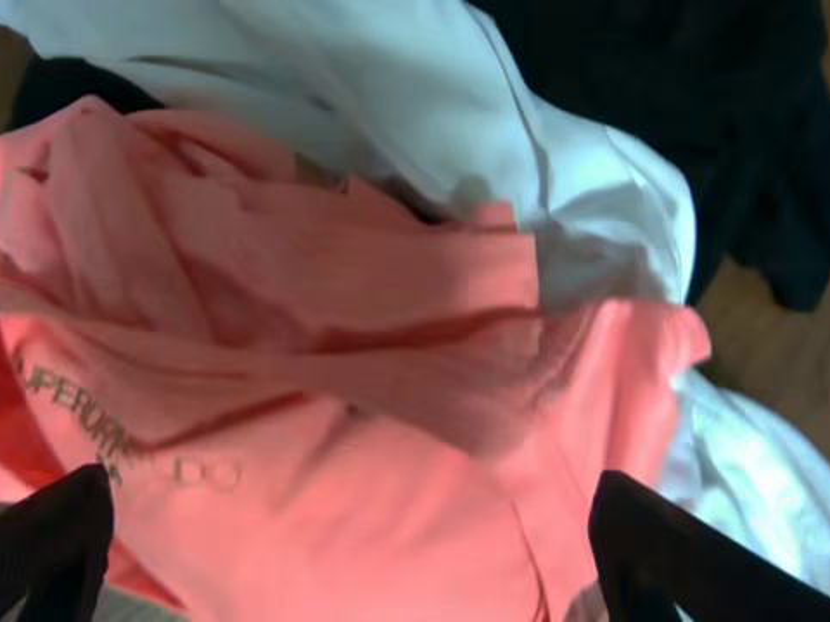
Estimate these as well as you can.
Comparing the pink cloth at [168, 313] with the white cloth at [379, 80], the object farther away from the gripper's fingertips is the white cloth.
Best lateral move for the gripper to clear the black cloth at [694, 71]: left.
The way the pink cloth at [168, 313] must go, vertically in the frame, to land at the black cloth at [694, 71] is up.
